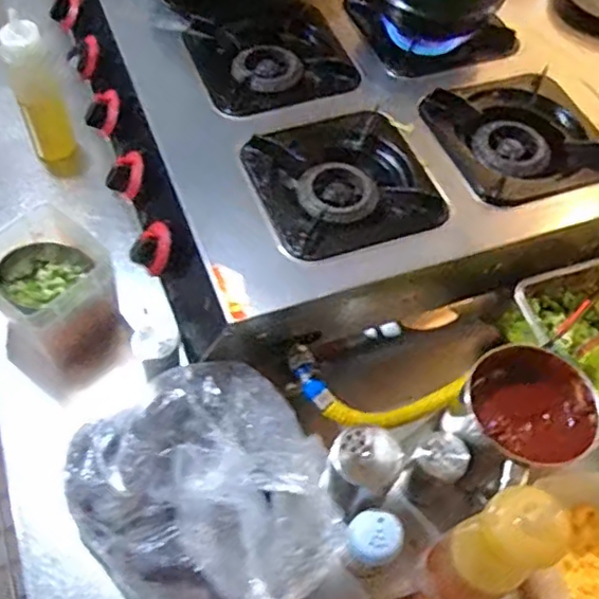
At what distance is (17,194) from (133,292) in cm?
24.6

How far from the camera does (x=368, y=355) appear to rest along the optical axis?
31.37 inches

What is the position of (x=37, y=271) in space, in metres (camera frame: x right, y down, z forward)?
(-0.294, -0.031, 0.716)

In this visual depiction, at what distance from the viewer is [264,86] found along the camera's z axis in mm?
801

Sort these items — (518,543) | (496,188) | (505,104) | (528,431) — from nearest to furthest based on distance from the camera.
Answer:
(518,543)
(528,431)
(496,188)
(505,104)

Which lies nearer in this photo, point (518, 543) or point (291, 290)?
point (518, 543)

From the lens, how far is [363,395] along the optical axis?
2.637 feet

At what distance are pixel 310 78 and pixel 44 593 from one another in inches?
25.30

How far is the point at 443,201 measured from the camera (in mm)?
711

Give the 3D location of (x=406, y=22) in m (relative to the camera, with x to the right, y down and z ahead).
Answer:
(0.133, -0.345, 0.855)

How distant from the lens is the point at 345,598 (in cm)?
61.0

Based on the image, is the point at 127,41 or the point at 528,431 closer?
the point at 528,431

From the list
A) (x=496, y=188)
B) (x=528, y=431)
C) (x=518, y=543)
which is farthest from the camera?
(x=496, y=188)

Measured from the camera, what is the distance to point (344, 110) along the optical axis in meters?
0.768

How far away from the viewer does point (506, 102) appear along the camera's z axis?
0.802m

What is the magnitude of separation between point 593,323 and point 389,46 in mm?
418

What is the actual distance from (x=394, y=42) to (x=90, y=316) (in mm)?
509

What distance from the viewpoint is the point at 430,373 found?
31.83 inches

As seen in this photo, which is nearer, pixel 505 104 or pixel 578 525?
pixel 578 525

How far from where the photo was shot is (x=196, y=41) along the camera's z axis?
839mm

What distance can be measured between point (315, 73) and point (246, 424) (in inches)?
17.84

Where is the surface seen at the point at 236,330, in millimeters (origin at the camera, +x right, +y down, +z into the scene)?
(-61, 30, 620)

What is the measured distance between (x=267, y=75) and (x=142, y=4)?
0.692 ft
